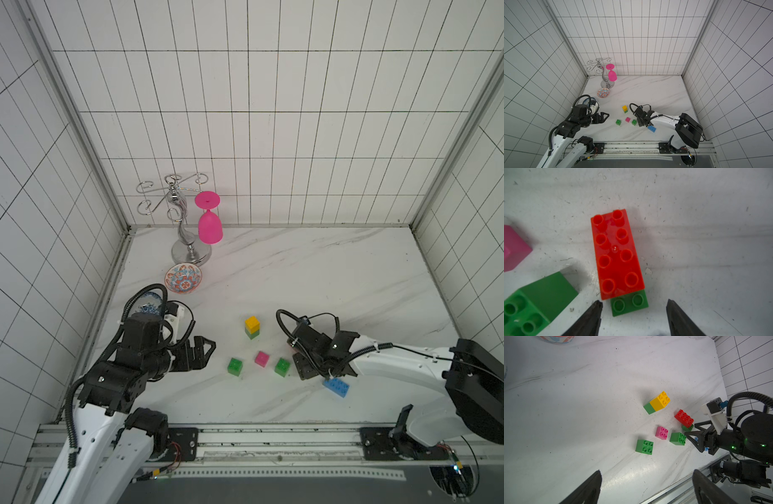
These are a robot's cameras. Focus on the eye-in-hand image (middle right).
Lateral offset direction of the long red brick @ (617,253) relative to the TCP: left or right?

Left, no doubt.

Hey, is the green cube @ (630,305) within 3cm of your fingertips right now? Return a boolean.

True

